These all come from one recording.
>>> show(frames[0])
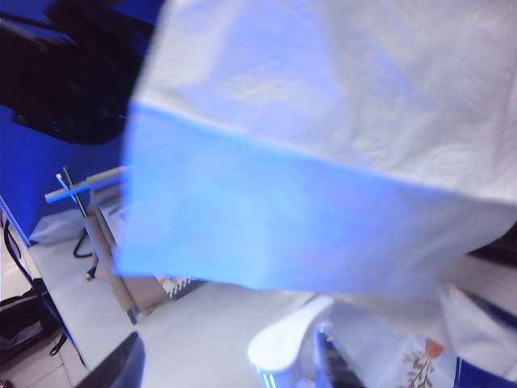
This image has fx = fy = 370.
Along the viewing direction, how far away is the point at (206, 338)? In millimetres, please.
358 mm.
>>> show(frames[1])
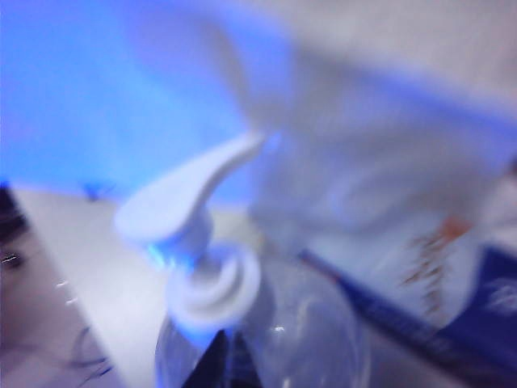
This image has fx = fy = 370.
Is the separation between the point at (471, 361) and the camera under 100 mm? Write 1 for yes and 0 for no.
0
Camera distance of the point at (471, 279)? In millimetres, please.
158 mm.
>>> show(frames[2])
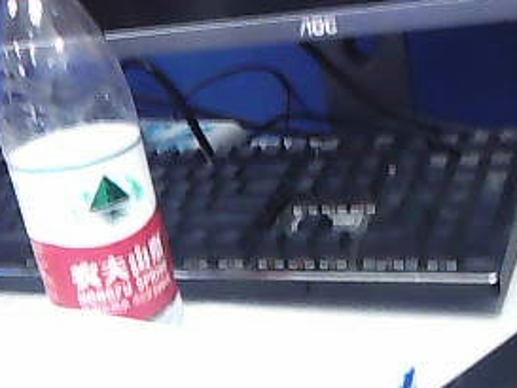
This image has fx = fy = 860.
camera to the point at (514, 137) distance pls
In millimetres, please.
512 mm.
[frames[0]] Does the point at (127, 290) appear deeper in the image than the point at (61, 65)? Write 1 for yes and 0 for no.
1
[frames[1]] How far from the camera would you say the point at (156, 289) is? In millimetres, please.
267 mm.
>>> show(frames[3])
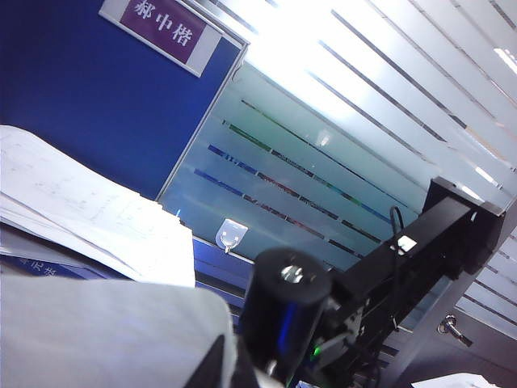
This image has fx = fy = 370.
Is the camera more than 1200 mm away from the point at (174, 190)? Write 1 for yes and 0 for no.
0
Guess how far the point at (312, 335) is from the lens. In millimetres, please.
288 mm.
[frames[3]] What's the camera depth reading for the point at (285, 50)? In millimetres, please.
743 mm.
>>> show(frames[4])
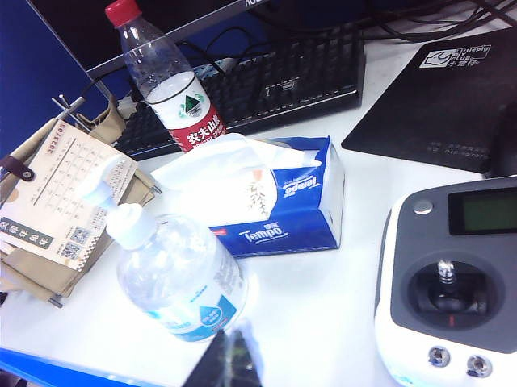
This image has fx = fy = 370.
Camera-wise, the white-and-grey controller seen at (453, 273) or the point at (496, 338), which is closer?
The point at (496, 338).
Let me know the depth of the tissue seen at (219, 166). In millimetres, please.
345 mm.
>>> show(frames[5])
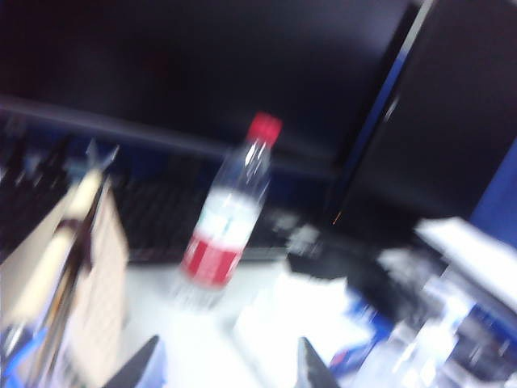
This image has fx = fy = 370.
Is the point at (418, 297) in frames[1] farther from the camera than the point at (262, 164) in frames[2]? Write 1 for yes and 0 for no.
0
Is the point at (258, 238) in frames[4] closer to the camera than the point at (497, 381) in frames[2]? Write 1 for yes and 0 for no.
1
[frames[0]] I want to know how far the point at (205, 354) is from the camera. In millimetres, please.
342 mm.
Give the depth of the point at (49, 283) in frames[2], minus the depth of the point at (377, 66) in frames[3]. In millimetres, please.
-374 mm.
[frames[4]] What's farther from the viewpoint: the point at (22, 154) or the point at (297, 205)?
The point at (22, 154).
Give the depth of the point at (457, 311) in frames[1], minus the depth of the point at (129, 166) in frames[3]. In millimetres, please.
-520 mm.
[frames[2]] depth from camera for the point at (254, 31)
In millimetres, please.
524 mm.
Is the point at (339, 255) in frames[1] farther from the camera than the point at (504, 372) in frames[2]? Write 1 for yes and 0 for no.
0
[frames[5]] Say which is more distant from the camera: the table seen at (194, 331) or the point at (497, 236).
The point at (497, 236).
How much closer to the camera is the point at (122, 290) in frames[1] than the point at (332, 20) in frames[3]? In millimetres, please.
470 mm.
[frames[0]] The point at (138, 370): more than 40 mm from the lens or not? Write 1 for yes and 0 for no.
1
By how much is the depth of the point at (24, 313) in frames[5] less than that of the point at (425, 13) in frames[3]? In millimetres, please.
641 mm.
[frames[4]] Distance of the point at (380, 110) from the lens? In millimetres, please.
435 mm.
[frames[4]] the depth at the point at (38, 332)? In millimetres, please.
431 mm.
